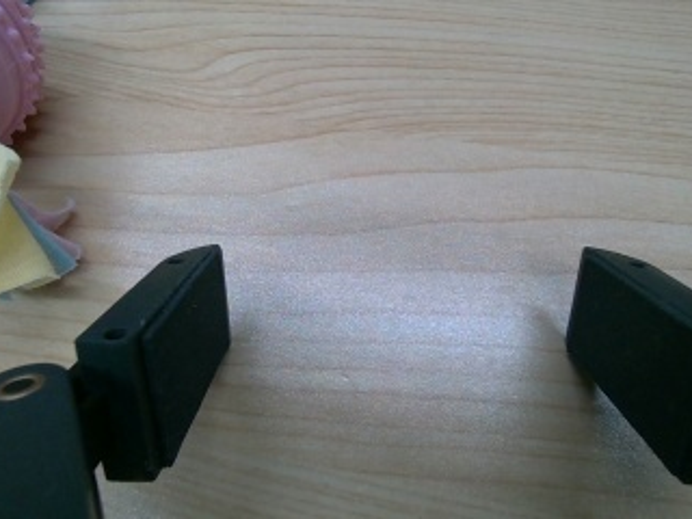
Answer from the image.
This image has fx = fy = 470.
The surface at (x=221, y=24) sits 152mm from the camera.
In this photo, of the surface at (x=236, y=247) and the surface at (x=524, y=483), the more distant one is the surface at (x=236, y=247).
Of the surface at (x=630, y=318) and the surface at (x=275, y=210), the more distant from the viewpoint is the surface at (x=275, y=210).
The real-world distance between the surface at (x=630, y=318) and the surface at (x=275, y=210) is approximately 80mm.
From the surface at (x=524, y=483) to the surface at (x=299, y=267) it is 65mm.
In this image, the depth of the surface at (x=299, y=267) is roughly 111mm.
